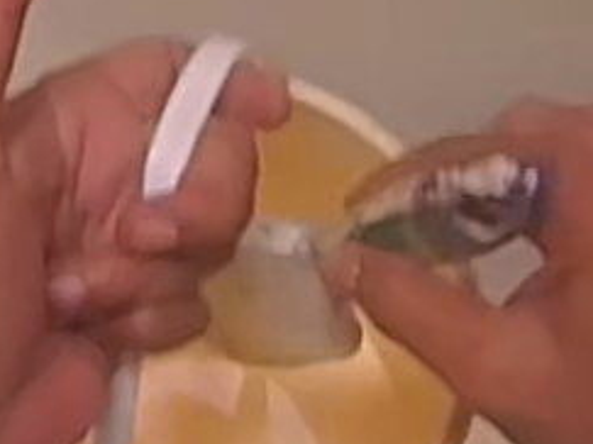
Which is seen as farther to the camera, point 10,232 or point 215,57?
point 215,57

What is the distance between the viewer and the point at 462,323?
1.323ft

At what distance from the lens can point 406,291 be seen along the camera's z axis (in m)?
0.41

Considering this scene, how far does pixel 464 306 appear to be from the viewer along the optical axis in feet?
1.33

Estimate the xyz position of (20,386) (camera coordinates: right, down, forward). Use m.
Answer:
(-0.063, 0.038, 0.345)

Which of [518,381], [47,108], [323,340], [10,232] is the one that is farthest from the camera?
[323,340]

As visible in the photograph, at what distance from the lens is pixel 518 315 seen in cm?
39.7

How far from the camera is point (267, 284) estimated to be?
0.47 m

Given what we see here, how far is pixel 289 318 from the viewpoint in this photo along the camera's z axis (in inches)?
18.97

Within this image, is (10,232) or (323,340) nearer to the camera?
(10,232)

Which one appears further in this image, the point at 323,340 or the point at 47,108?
the point at 323,340

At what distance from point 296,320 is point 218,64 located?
11.2 cm

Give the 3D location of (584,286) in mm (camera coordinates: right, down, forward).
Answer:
(74, 16, 392)

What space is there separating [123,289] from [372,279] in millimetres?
88

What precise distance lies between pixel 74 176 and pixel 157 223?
0.079 ft

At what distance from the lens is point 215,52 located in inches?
15.72

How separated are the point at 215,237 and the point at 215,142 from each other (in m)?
0.03

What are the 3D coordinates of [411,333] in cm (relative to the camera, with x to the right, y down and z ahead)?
(3.1, 3.0, 41.0)

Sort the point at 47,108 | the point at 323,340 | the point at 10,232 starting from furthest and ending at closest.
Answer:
the point at 323,340, the point at 47,108, the point at 10,232

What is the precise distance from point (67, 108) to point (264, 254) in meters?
0.12

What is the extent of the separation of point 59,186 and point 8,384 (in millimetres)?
50

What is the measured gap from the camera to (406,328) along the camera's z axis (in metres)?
0.41

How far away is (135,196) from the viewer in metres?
0.38
